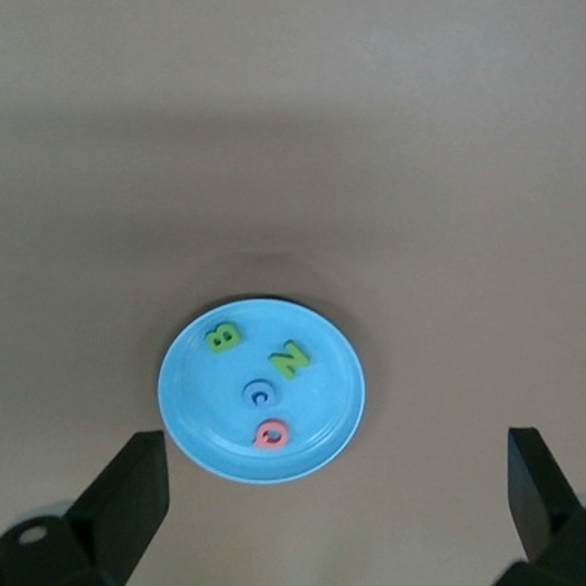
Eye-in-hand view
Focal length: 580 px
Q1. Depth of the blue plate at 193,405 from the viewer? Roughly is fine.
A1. I'd say 57 centimetres.

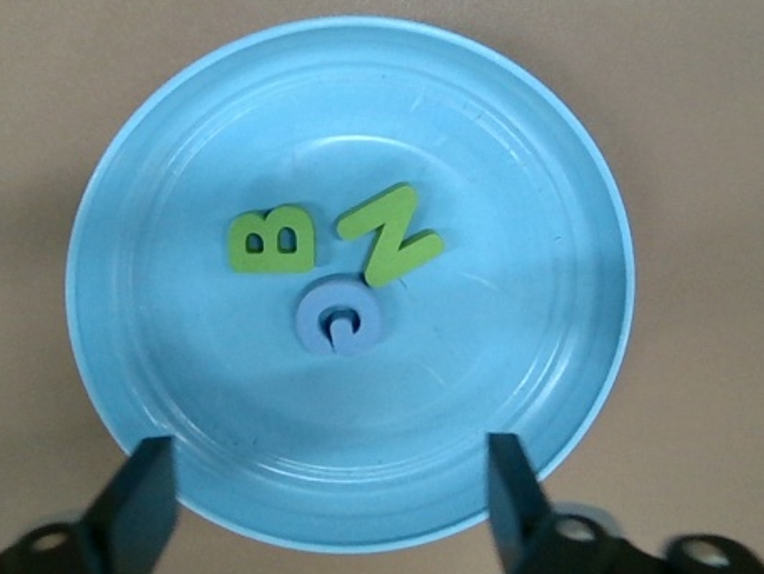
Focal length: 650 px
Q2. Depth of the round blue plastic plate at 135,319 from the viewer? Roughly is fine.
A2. I'd say 23 centimetres.

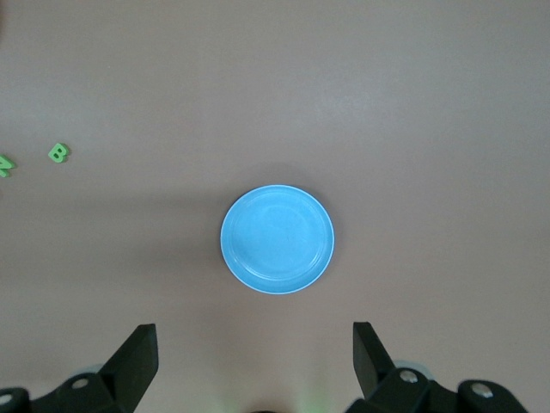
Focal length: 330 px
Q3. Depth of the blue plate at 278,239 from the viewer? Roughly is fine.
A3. I'd say 60 centimetres.

